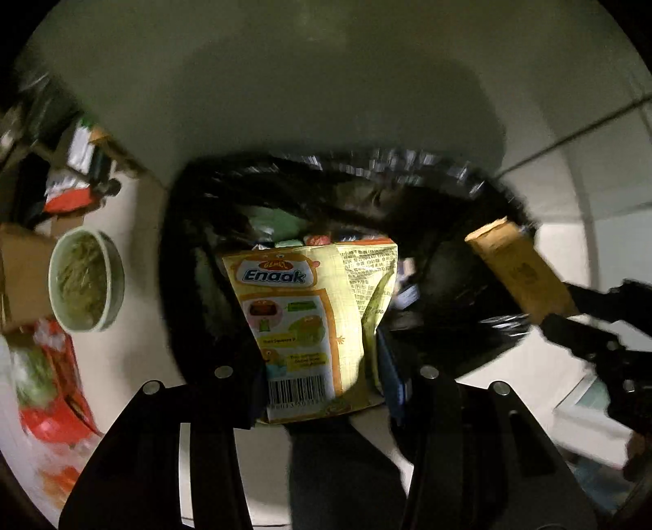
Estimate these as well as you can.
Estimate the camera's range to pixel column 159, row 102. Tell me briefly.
I'd say 10.6 centimetres.
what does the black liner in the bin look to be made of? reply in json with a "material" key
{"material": "plastic"}
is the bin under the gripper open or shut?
it's open
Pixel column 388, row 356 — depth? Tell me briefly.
Depth: 8.8 centimetres.
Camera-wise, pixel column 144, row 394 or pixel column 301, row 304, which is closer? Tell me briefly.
Closer: pixel column 144, row 394
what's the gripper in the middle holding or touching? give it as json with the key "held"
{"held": "yellow enaak snack packet"}
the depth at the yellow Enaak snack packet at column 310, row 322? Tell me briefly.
That's 9.6 centimetres.
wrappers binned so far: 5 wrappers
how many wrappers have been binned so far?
5 wrappers
